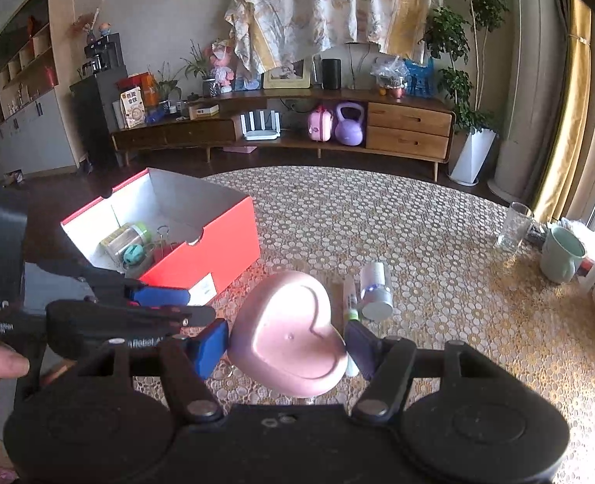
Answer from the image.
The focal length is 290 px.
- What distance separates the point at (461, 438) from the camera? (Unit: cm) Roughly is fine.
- 4 centimetres
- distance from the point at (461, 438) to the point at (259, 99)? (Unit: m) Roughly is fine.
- 2.01 metres
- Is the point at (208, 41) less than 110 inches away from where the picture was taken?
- Yes
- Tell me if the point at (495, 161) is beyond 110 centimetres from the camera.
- Yes
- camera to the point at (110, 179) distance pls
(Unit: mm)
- 1986 millimetres
